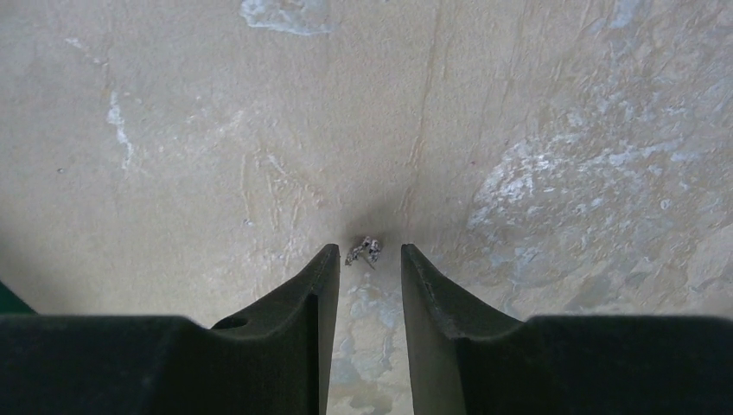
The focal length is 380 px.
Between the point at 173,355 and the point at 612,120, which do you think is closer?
the point at 173,355

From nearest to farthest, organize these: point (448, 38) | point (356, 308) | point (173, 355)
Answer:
point (173, 355) < point (448, 38) < point (356, 308)

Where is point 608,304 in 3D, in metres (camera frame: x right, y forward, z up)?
(0.105, 0.166, -0.041)

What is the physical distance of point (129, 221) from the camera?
0.16 metres

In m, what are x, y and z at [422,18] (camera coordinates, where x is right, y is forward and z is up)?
(0.017, 0.127, 0.066)

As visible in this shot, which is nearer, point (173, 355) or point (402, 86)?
point (173, 355)

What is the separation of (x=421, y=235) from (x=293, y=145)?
6.3 cm

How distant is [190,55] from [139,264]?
0.10 metres

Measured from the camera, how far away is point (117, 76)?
0.456ft

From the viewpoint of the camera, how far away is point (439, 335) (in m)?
0.07

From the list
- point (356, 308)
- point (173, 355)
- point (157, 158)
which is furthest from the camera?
point (356, 308)

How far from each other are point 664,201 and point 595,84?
5.7 centimetres

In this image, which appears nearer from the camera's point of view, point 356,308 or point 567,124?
point 567,124

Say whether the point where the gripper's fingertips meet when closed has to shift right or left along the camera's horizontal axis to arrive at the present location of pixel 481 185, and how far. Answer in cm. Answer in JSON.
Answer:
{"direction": "right", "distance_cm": 4.4}

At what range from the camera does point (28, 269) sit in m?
0.17

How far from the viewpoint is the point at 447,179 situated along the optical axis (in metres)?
0.15

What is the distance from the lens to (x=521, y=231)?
0.506 ft

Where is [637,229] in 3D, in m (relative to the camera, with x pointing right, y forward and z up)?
(0.108, 0.152, -0.006)

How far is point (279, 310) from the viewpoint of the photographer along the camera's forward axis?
0.08 m

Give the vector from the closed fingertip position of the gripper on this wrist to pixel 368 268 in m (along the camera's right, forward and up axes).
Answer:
(-0.001, 0.015, -0.009)

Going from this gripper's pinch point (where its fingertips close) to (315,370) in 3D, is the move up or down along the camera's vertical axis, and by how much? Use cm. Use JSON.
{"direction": "down", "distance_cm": 2.1}

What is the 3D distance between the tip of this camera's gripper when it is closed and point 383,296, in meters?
0.03

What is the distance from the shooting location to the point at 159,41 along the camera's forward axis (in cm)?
13.4

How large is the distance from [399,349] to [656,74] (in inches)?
5.98

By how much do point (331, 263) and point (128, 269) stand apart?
0.364ft

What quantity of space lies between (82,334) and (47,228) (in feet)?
0.58

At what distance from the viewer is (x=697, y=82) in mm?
130
